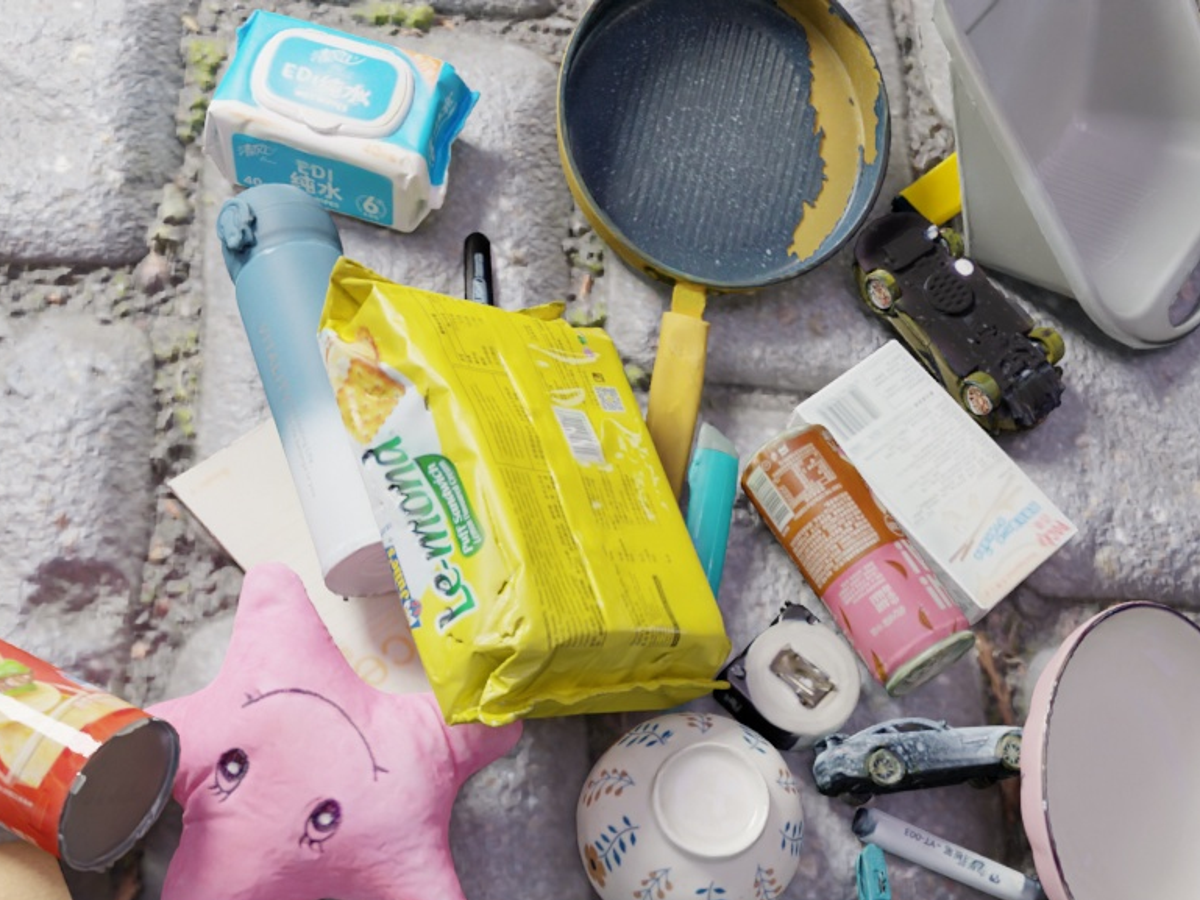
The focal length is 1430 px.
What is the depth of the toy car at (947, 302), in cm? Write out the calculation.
Edge pixels: (867, 226), (1053, 410)
Actual size across the view ≈ 15.7 cm
Size in pixels = √((1053 − 867)² + (410 − 226)²) = 262 px
Depth = focal length × actual size ÷ size in pixels = 1430 × 15.7 ÷ 262 = 85.7 cm
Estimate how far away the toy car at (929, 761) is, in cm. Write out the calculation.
Edge pixels: (812, 769), (1022, 739)
Actual size across the view ≈ 10.8 cm
Size in pixels = √((1022 − 812)² + (769 − 739)²) = 212 px
Depth = focal length × actual size ÷ size in pixels = 1430 × 10.8 ÷ 212 = 72.8 cm
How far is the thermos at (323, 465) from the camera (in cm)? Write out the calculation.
Edge pixels: (262, 184), (381, 594)
Actual size across the view ≈ 21.7 cm
Size in pixels = √((381 − 262)² + (594 − 184)²) = 427 px
Depth = focal length × actual size ÷ size in pixels = 1430 × 21.7 ÷ 427 = 72.7 cm
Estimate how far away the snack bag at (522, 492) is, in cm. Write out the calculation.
Edge pixels: (345, 258), (502, 726)
Actual size across the view ≈ 23.8 cm
Size in pixels = √((502 − 345)² + (726 − 258)²) = 494 px
Depth = focal length × actual size ÷ size in pixels = 1430 × 23.8 ÷ 494 = 68.9 cm
